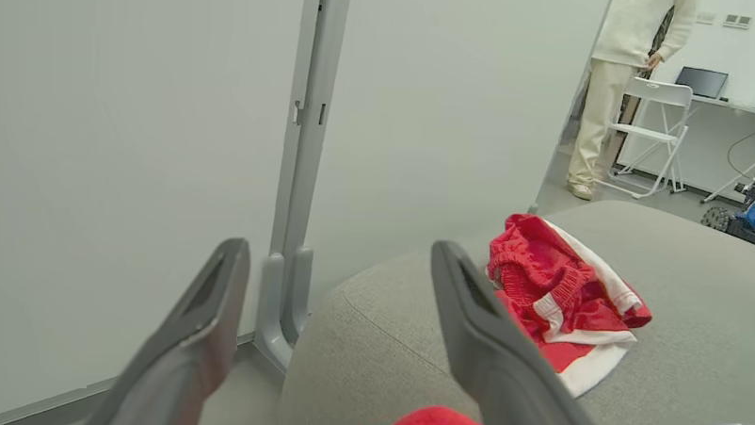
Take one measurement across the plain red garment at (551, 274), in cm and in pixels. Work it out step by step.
Real size: about 19.7 cm
Edges: (507, 218), (619, 362)
Size in pixels = sqrt((619 - 507)^2 + (362 - 218)^2) = 182 px
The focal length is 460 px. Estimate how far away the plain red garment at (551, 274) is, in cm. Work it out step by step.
Distance from the camera = focal length * real size / size in pixels = 460 * 19.7 / 182 = 49.8 cm
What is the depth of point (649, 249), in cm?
76.8
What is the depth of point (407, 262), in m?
0.599
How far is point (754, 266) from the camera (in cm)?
79.9
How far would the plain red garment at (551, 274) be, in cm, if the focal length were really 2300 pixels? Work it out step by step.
Distance from the camera = focal length * real size / size in pixels = 2300 * 19.7 / 182 = 249.0 cm
